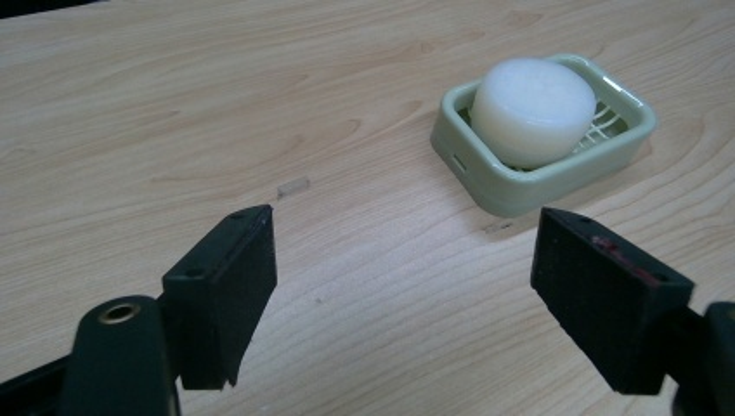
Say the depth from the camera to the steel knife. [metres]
not in this picture
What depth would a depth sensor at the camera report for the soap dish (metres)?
0.206
